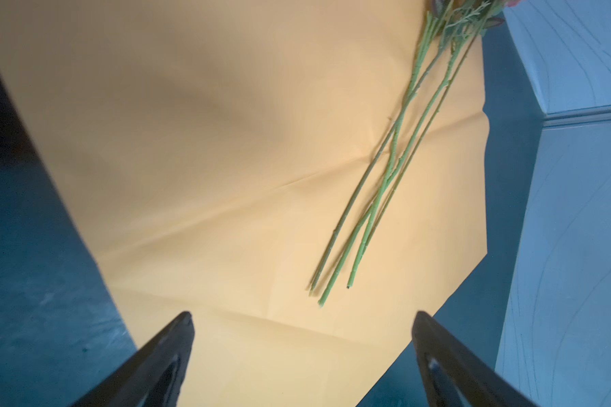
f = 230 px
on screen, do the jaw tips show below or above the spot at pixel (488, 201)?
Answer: below
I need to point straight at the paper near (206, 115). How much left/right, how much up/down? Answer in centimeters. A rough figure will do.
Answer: left by 6 centimeters and up by 6 centimeters
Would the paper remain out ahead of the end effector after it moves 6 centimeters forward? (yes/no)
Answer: yes
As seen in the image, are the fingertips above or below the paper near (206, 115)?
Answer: below
